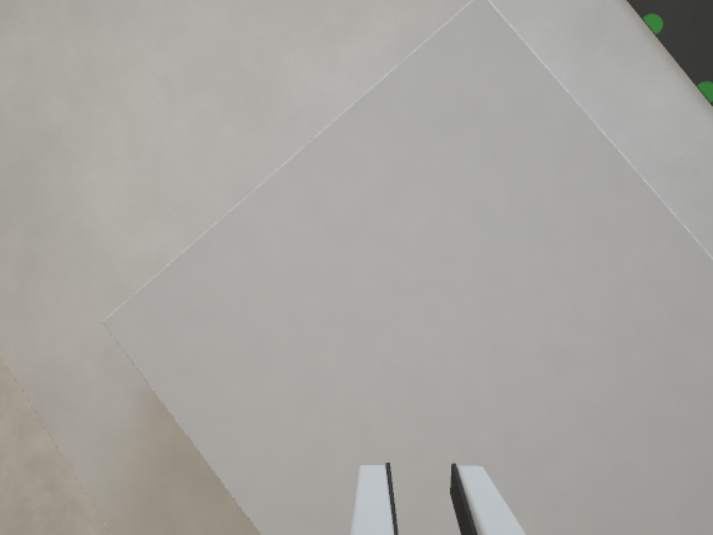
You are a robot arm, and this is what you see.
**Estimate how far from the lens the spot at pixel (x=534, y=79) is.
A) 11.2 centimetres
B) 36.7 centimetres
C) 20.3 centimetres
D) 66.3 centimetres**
C

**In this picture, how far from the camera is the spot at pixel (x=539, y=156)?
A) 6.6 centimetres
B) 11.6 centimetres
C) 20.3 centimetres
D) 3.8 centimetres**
C

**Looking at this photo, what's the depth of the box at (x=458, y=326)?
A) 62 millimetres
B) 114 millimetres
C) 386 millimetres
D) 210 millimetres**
D

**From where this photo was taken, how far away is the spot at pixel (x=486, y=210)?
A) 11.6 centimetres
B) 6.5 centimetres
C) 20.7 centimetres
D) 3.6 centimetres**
C

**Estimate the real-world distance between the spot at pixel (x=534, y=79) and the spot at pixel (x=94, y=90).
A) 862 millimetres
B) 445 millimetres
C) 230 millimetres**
C

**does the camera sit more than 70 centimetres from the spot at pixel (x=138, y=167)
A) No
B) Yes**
A

